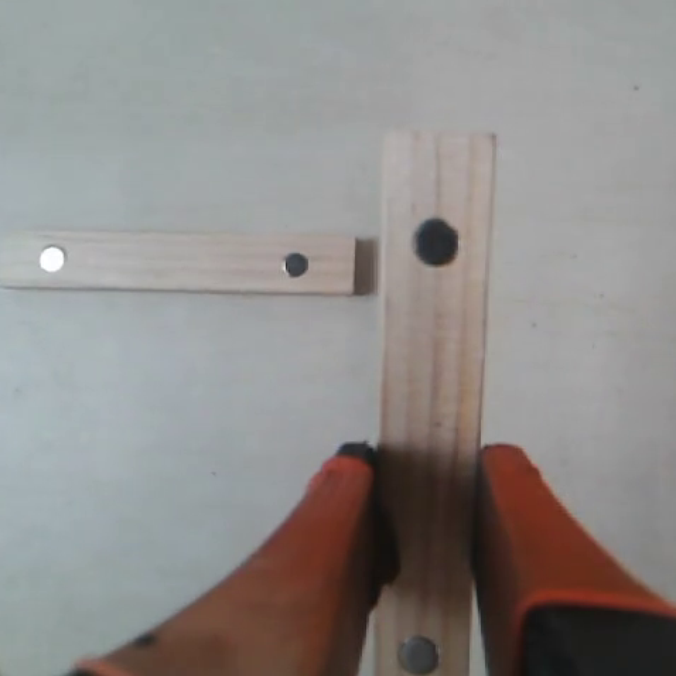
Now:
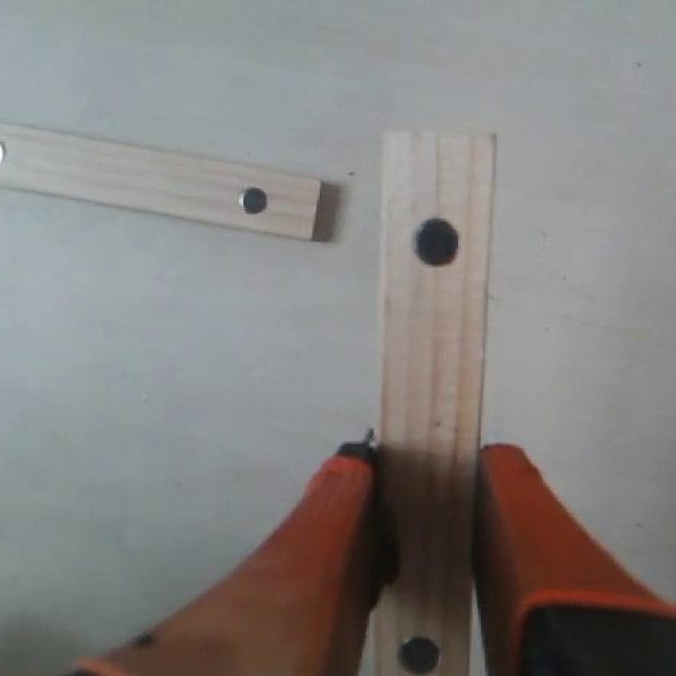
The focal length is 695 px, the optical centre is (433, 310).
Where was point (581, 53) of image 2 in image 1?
[580, 87]
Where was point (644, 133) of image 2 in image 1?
[653, 149]
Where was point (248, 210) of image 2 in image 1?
[290, 274]
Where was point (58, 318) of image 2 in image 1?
[123, 404]
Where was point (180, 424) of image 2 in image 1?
[246, 493]
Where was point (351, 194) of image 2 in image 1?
[384, 247]
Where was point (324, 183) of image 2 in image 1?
[359, 239]
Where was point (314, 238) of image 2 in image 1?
[355, 292]
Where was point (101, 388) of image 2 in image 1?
[168, 466]
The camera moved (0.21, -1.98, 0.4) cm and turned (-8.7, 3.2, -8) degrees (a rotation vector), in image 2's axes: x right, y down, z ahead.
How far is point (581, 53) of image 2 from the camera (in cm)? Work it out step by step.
In image 1: (580, 87)
Lens distortion: small
With the camera's turn undone = (580, 87) rotated by (8.7, -3.2, 8) degrees = (586, -11)
Disparity in y = -11 − 53 = -64 px
Pixels from centre = -11 − 310 = -321 px
Depth = (focal length × move down − pixels from centre × move ahead) ÷ disparity = (695 × (-1.98) − (-321) × 0.4) ÷ (-64) = (-1376.1 − (-128.4)) ÷ (-64) = -1247.7 ÷ (-64) = 19.5 cm
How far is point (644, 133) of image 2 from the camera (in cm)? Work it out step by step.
In image 1: (653, 149)
Lens distortion: small
With the camera's turn undone = (653, 149) rotated by (8.7, -3.2, 8) degrees = (648, 68)
Disparity in y = 68 − 133 = -65 px
Pixels from centre = 68 − 310 = -242 px
Depth = (focal length × move down − pixels from centre × move ahead) ÷ disparity = (695 × (-1.98) − (-242) × 0.4) ÷ (-65) = (-1376.1 − (-96.8)) ÷ (-65) = -1279.3 ÷ (-65) = 19.7 cm
